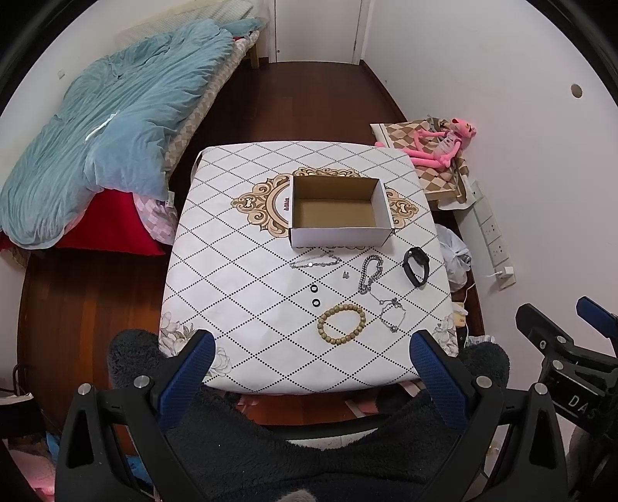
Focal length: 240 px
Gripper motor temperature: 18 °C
**Question:** What's the camera's distance to the black wristband near (415, 267)? Measure in inches. Format: JSON
**Answer:** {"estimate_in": 17.5}

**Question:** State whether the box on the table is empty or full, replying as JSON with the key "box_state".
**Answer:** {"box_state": "empty"}

**Question:** Calculate the distance from the small stud near (347, 274) to the table near (240, 270). Measure in inches. Format: JSON
**Answer:** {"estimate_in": 7.7}

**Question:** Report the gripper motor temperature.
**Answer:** The gripper motor temperature is 18 °C.

**Question:** What's the depth to the spot at (509, 314)? Measure in inches. Format: JSON
**Answer:** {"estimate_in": 24.0}

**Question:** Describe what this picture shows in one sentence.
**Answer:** A wrist camera looks down on a table with a patterned white cover, holding an open box and several pieces of jewelry, with a bed to the left and gripper jaws in the foreground.

